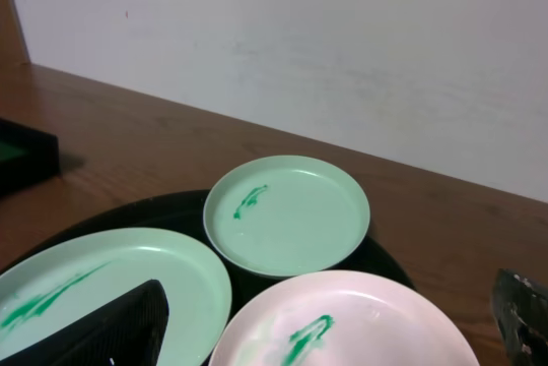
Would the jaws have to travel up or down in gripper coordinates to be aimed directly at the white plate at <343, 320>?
down
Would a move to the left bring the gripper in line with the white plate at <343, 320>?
no
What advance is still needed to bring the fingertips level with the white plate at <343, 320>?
13.4 cm
